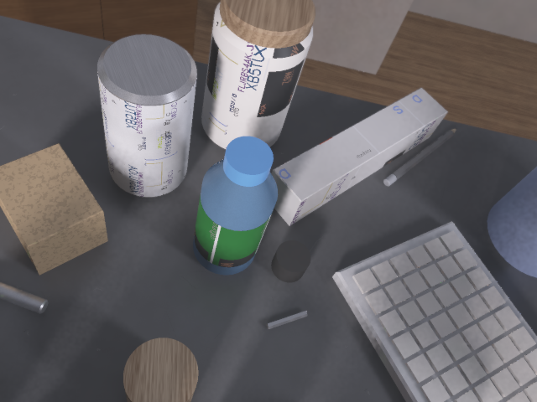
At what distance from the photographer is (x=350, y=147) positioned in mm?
445

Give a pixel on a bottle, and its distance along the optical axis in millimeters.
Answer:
(235, 207), 326 millimeters

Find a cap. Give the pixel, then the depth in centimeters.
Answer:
(290, 261), 39.8 centimeters

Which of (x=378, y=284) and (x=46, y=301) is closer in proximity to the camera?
(x=46, y=301)

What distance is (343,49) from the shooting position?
6.097 ft

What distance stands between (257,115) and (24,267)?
0.214m

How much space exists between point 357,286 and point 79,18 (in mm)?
1311

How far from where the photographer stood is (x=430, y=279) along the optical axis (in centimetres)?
41.9

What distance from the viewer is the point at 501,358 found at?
39.7 centimetres

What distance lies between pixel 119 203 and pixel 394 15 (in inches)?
60.77

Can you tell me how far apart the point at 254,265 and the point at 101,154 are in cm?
16.6

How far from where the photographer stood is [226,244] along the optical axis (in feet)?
1.177

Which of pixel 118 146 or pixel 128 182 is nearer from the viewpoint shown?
pixel 118 146

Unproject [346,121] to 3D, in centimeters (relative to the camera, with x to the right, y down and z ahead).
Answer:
(8.0, -8.2, 51.9)

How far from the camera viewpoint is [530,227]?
42.9 centimetres

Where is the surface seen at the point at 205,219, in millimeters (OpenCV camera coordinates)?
(-43, 12, 348)

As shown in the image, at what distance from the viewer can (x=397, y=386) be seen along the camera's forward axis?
381 mm

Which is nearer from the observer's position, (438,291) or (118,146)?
(118,146)

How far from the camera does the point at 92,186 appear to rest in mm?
423
